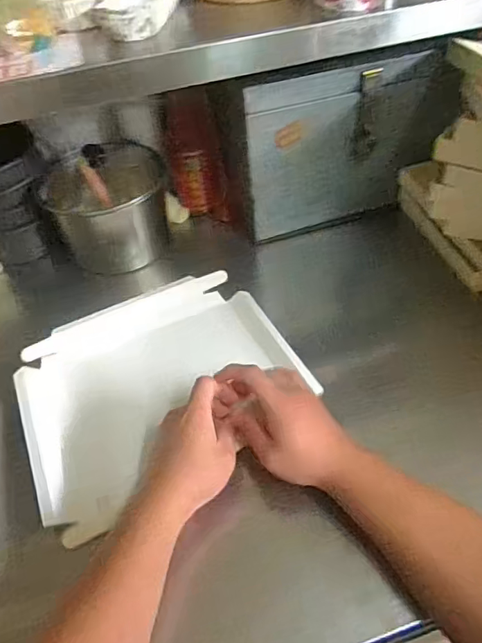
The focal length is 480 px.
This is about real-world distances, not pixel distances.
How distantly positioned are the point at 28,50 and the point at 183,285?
0.33m

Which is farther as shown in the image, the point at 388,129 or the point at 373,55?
the point at 388,129

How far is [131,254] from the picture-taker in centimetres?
77.6

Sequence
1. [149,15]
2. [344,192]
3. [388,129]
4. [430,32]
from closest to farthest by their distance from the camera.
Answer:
[149,15] < [430,32] < [388,129] < [344,192]

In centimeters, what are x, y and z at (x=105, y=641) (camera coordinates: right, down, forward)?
(-10.7, 25.2, 37.8)

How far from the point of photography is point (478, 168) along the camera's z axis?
585 millimetres

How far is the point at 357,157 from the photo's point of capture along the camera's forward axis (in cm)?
71.4

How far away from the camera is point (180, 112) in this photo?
0.75 m

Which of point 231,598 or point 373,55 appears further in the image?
point 373,55

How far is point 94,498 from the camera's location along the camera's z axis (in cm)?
51.3

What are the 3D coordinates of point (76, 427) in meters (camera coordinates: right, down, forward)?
(-0.187, 0.121, 0.549)

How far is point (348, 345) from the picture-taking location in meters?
1.05

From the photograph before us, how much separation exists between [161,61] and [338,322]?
0.62 metres

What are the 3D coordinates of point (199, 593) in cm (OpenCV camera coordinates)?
(-4.5, 29.8, 52.4)

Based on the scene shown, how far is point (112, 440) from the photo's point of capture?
55.3 centimetres

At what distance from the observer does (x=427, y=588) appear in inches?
16.16

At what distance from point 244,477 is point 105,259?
40.5cm

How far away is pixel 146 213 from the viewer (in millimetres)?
747

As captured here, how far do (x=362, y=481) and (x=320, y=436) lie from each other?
0.06 meters

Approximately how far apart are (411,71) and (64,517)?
26.78 inches

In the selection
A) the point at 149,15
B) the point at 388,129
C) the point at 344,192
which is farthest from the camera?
the point at 344,192

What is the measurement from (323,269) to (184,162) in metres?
0.42
